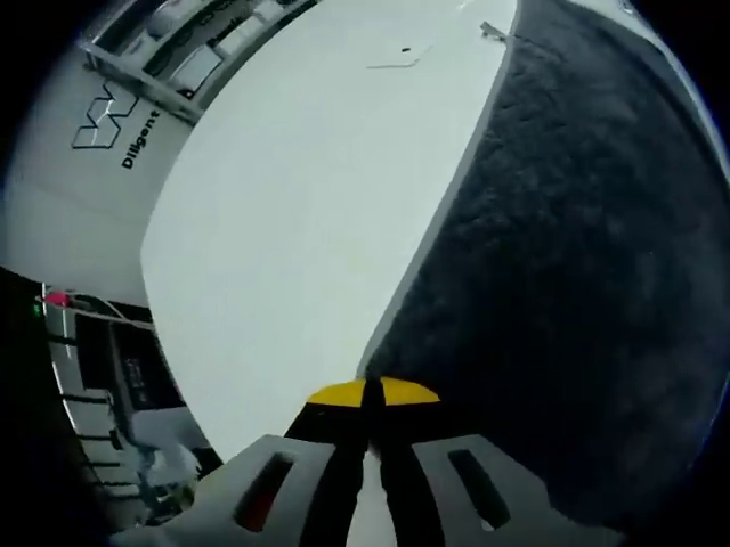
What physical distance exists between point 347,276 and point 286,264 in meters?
0.054

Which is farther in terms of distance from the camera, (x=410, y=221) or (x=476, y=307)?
(x=410, y=221)

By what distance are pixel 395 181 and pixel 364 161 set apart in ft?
0.108

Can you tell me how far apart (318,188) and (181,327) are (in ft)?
0.845

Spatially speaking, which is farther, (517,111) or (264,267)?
(264,267)

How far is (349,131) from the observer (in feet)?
0.573

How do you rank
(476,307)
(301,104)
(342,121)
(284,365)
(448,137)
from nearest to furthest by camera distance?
(476,307) → (448,137) → (284,365) → (342,121) → (301,104)

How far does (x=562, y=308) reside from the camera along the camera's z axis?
86mm

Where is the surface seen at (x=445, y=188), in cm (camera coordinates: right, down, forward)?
(4.4, -4.9, 13.0)

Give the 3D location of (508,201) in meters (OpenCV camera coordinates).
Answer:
(0.074, -0.038, 0.110)

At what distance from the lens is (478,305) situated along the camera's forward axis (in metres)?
0.108

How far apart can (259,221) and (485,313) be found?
0.626 ft

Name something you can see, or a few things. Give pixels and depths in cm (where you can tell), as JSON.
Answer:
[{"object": "dark grey towel", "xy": [570, 251], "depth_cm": 8.8}, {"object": "white table", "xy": [295, 217], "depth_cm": 17.8}, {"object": "logo", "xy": [107, 125]}]

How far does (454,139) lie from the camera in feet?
0.439

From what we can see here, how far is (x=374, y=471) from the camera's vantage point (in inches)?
4.50

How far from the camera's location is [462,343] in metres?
0.107

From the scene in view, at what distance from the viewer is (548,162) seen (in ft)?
0.329

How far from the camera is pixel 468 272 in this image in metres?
0.114
